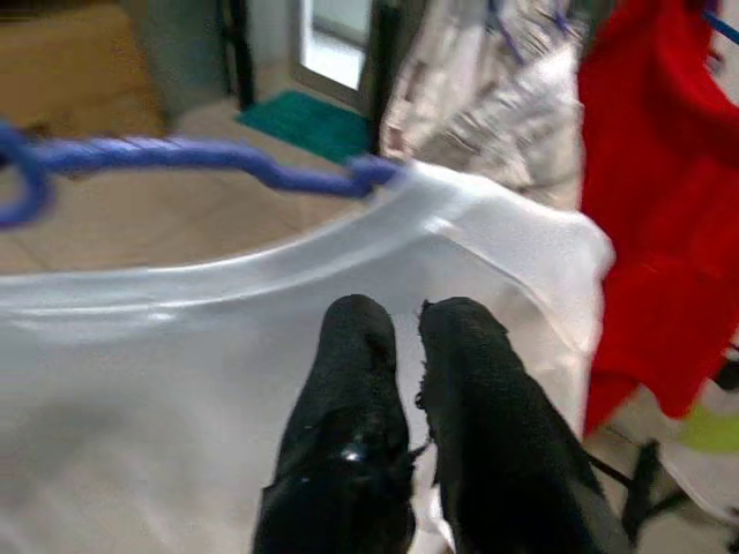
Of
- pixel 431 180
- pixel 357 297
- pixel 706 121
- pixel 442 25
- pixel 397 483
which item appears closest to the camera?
pixel 397 483

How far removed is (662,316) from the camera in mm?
493

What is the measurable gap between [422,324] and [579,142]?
41.2 cm

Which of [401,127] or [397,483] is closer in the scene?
[397,483]

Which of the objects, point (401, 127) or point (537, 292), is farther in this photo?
point (401, 127)

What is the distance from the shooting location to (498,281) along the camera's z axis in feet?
0.61

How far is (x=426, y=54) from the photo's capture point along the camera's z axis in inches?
25.28

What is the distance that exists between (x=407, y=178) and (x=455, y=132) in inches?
14.42

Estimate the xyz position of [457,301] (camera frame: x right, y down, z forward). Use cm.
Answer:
(1.7, 0.6, 9.1)

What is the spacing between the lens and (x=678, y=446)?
764 millimetres

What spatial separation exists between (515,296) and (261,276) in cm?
10.2

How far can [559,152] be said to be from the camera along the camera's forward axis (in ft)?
1.44

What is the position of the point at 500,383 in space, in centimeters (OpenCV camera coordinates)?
(1.8, 1.6, 6.6)

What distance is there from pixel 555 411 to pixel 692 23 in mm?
564

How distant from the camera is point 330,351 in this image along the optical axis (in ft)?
0.25

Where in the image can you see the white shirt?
(174, 381)

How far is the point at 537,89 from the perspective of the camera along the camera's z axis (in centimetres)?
42.4

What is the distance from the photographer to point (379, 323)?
8.4 centimetres
